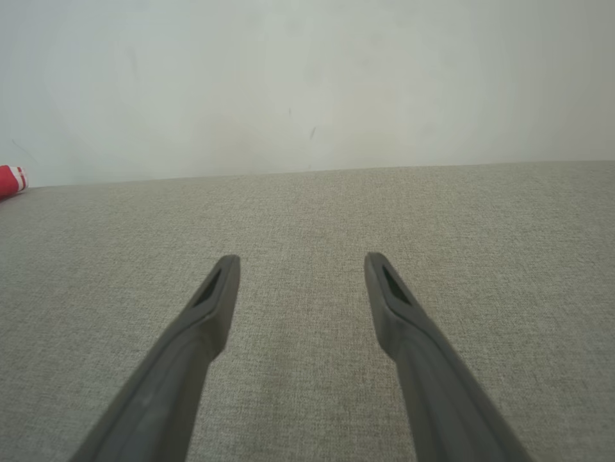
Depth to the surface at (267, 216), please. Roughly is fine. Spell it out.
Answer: twenty-seven centimetres
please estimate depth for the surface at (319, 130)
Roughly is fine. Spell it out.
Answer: forty-eight centimetres
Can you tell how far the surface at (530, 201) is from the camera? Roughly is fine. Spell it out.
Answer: twenty-six centimetres
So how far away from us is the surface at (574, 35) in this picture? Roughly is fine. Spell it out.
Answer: thirty-seven centimetres
